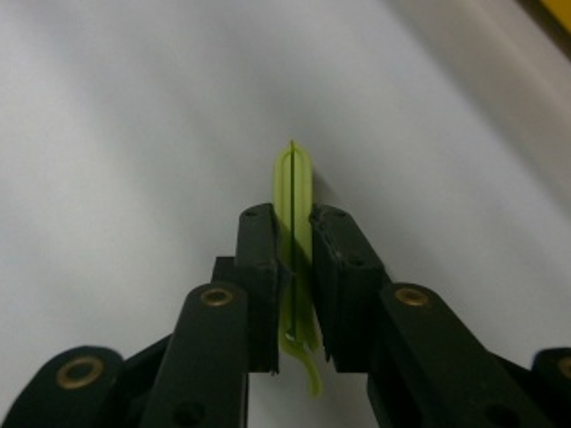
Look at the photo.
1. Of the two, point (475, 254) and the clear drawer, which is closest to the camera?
There isn't a clear drawer in this view.
